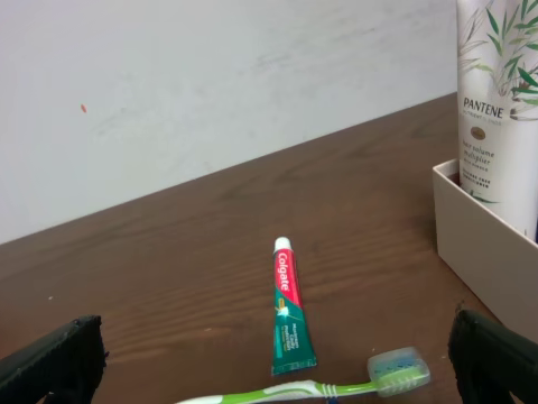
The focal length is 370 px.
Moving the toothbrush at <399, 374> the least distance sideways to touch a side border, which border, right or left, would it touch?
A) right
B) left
A)
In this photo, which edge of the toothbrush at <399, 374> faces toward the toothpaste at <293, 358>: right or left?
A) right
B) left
B)
